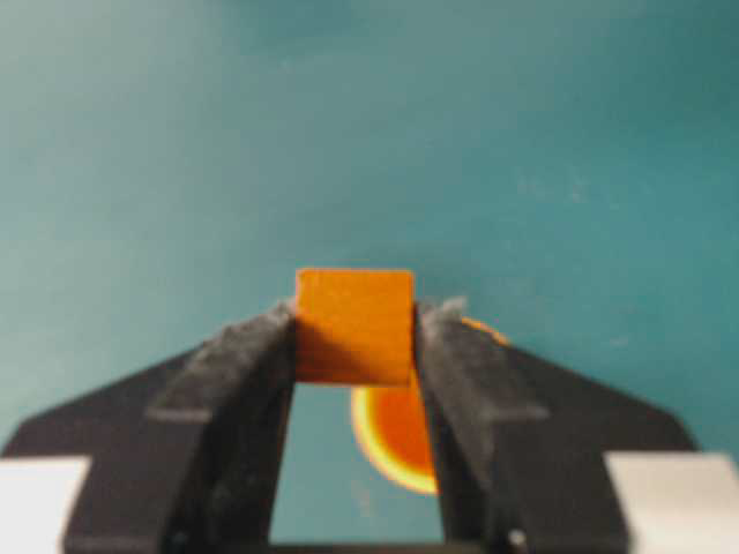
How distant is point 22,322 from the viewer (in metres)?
0.326

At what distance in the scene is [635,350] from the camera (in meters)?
0.322

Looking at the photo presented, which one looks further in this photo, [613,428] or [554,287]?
[554,287]

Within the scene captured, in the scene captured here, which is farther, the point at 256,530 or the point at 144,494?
the point at 256,530

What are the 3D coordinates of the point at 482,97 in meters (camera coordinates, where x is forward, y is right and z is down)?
(0.351, 0.055, -0.089)

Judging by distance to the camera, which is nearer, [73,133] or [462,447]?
[462,447]

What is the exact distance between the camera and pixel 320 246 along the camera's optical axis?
334 mm

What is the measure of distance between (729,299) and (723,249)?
0.074ft

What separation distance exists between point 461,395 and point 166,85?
292 mm

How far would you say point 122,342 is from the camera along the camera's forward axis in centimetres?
32.4

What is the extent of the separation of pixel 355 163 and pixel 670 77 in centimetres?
15.4

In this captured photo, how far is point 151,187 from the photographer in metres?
0.341

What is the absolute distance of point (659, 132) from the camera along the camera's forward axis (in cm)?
34.6

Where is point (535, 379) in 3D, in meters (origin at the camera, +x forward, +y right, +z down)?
(0.104, 0.024, 0.013)

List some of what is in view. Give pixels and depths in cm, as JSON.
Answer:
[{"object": "orange block", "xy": [353, 327], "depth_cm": 14.2}, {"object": "cup", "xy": [400, 433], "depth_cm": 29.0}]

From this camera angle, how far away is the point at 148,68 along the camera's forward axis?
0.354 meters

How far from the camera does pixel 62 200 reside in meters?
0.339

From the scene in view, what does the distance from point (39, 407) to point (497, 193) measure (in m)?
0.219
